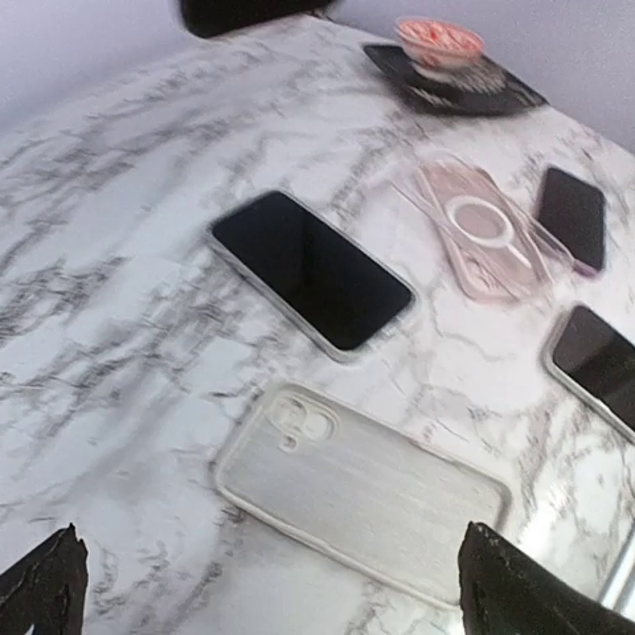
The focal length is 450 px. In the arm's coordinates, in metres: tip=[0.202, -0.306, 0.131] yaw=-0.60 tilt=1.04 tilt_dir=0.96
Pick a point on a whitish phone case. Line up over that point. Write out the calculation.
Whitish phone case: pixel (319, 470)
Spot straight below the gripper: (273, 581)
Error right in the image ≈ 0.024 m
Error up in the image ≈ 0.057 m
Image right, in the arm's axes = (cos(yaw), sin(yaw)) = (cos(-0.60), sin(-0.60)) = (0.825, -0.565)
Image up, in the arm's axes = (-sin(yaw), cos(yaw)) = (0.565, 0.825)
Move = error right × image right + error up × image up = 0.024 × (0.825, -0.565) + 0.057 × (0.565, 0.825) = (0.052, 0.033) m
Target = tip + move = (0.202, -0.306) + (0.052, 0.033) = (0.254, -0.273) m
Length of the move = √(0.052² + 0.033²) = 0.062 m
Already lined up (within 0.02 m)? 0.062 ≥ 0.02, so no
